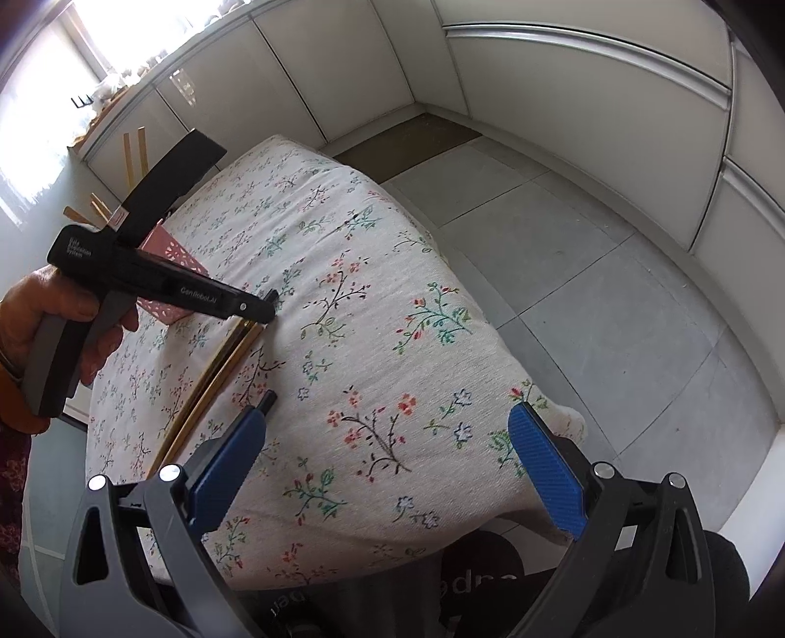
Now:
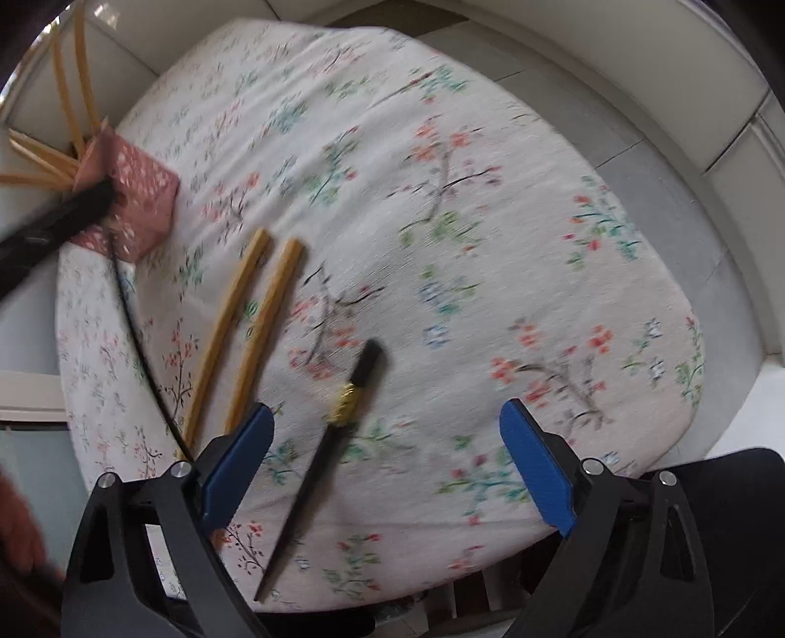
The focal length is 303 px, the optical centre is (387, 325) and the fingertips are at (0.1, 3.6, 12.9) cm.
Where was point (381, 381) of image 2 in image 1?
[272, 415]
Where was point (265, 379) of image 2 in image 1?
[217, 407]
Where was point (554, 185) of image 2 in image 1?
[401, 294]
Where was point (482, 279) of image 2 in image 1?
[335, 361]
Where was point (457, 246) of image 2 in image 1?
[327, 339]
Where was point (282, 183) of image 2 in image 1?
[258, 293]
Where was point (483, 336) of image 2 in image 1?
[326, 396]
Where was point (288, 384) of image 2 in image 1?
[228, 412]
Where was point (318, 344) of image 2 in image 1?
[247, 391]
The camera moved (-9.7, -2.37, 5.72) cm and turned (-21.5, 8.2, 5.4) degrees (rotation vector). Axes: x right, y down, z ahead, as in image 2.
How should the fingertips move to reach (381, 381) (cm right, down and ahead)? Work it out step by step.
Same point in image 1: (272, 415)
Lens distortion: too large to triangulate
Depth by eye: about 12.3 cm
Right of the camera = (x - centre x) * depth / focal length = (381 - 387) * 12.3 / 303 = -0.2 cm
Down from the camera = (y - centre y) * depth / focal length = (381 - 325) * 12.3 / 303 = 2.3 cm
From the fingertips = (right, down, depth) - fingertips = (-0.2, 2.3, 12.3) - (0.1, 3.6, 12.9) = (-0.3, -1.3, -0.6) cm
If I closed now, would that point be between the fingertips? maybe
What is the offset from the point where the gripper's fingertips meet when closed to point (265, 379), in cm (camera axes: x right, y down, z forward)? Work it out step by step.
Same point in image 1: (217, 407)
Lens distortion: too large to triangulate
Depth by eye: about 13.8 cm
Right of the camera: about -5.9 cm
Down from the camera: about 2.6 cm
From the fingertips = (right, down, depth) - fingertips = (-5.9, 2.6, 13.8) - (0.1, 3.6, 12.9) = (-6.0, -1.0, 0.9) cm
If I closed now, would that point be between the fingertips? no
